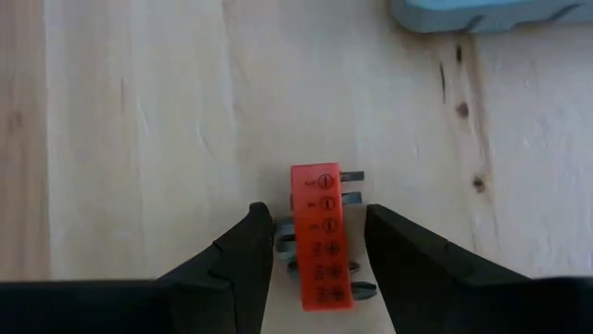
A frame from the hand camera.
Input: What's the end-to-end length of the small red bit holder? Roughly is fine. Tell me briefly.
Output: Around 5 cm long.
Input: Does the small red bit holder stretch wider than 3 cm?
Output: Nope
